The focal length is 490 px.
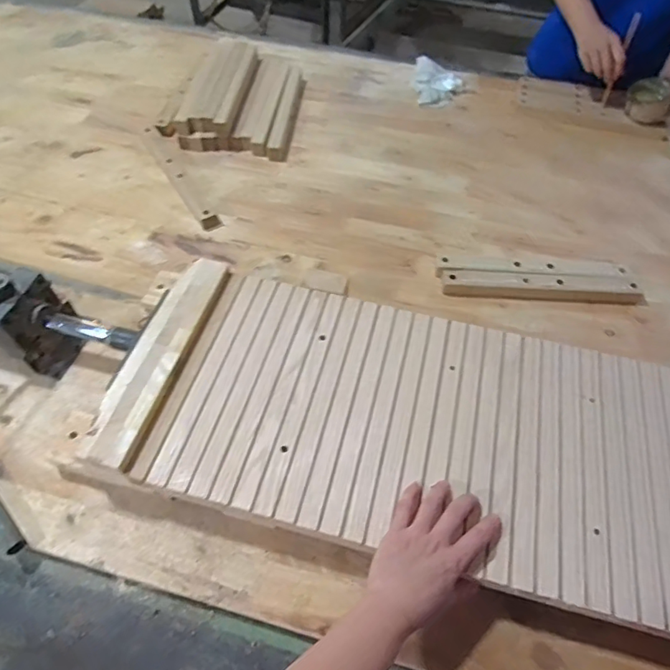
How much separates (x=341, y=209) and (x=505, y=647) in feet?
2.30

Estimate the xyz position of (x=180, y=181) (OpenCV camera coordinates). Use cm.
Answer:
(-28.2, -28.0, 89.7)

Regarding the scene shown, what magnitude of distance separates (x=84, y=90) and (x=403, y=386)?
1024 millimetres

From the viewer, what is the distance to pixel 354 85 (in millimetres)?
1145

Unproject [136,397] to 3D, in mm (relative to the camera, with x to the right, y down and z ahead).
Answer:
(-234, 74, 582)

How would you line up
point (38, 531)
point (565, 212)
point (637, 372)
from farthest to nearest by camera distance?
point (565, 212) > point (637, 372) > point (38, 531)

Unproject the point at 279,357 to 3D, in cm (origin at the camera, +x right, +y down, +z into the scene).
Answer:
(-7.2, 2.9, 64.2)

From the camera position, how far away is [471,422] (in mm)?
594

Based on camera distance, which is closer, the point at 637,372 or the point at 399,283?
the point at 637,372

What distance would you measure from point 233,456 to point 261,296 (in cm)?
23.6

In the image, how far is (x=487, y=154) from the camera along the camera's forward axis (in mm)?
1011

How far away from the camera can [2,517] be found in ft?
1.89

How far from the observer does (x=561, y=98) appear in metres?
1.10

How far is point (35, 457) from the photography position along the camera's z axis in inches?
24.75

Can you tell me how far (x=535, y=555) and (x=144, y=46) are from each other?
1360mm

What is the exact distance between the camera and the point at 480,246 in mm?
847

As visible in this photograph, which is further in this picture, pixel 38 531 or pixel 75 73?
pixel 75 73

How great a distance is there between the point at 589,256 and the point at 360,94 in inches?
24.81

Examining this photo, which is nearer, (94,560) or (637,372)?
(94,560)

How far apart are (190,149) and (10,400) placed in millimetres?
586

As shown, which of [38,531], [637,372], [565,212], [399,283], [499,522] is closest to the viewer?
[499,522]

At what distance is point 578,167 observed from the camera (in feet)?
3.27

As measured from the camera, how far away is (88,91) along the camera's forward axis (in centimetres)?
111.1
